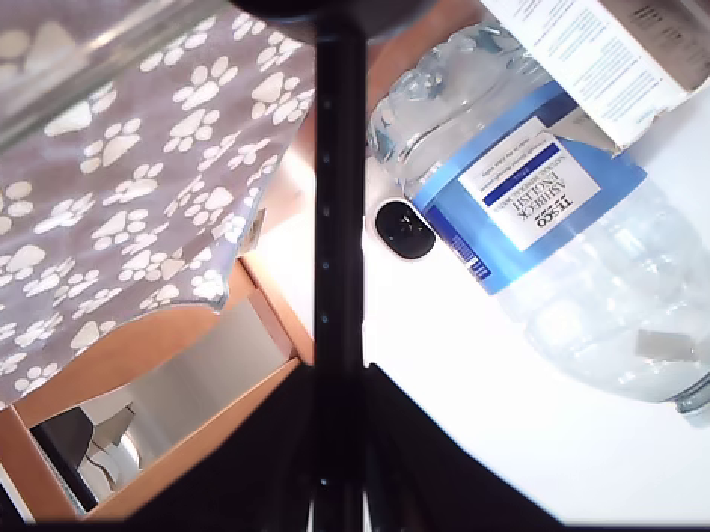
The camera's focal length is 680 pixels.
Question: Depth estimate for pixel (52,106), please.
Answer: 23.7 cm.

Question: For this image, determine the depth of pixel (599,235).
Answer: 51.2 cm.

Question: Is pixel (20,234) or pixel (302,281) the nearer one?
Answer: Pixel (20,234).

